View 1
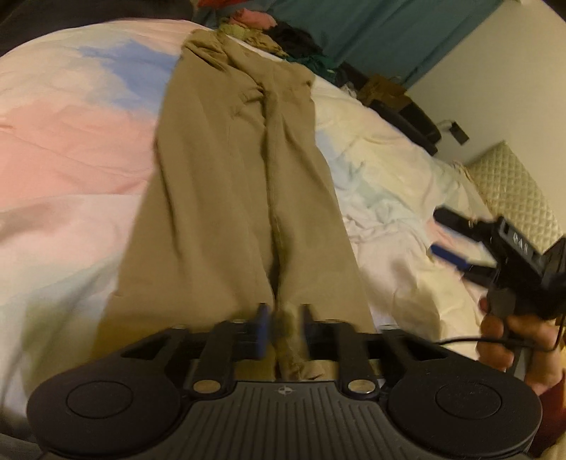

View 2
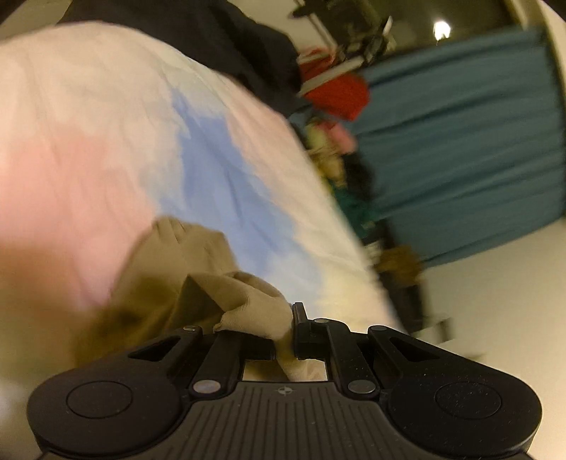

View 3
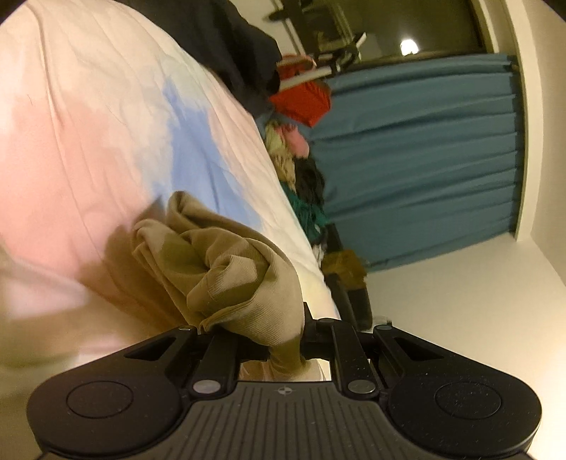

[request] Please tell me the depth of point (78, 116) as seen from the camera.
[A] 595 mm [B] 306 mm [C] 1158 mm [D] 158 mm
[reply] [D]
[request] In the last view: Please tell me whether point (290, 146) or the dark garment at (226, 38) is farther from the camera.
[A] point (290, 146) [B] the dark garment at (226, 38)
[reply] [A]
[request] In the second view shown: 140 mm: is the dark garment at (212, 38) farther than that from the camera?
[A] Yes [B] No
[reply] [A]
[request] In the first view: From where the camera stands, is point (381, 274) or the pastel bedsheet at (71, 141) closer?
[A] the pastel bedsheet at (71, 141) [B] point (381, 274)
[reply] [A]
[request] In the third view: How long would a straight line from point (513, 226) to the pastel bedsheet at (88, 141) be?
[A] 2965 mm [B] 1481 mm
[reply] [A]
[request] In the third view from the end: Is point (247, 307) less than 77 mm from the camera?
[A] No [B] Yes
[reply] [A]
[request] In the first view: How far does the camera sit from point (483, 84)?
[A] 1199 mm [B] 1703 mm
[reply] [A]
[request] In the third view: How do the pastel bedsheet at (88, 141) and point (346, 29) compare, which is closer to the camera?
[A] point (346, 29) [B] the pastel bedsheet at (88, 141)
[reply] [B]
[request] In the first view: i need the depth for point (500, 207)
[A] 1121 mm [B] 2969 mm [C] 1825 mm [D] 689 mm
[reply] [A]
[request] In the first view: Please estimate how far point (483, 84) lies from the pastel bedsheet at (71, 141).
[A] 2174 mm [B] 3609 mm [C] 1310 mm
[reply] [A]
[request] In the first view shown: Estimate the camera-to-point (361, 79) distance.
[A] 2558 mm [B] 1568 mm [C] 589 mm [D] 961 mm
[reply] [B]
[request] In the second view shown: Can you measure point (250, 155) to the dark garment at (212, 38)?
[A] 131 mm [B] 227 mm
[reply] [B]
